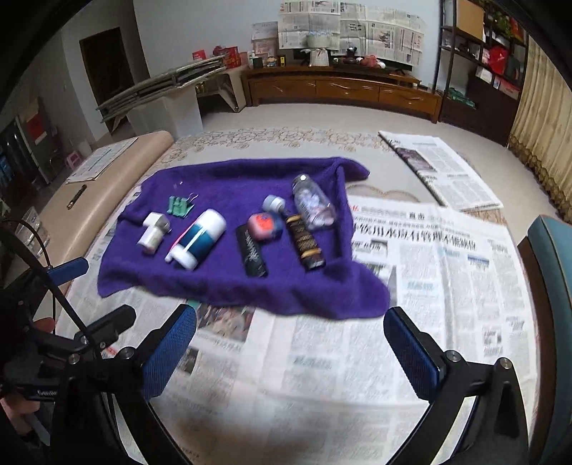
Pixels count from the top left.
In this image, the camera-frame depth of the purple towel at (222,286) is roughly 20 centimeters.
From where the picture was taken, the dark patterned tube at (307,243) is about 25 centimeters away.
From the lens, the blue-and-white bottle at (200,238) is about 24 centimeters away.
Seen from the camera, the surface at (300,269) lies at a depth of 24 centimeters.
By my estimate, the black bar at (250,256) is 24 centimeters from the camera.
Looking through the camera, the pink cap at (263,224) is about 25 centimeters away.
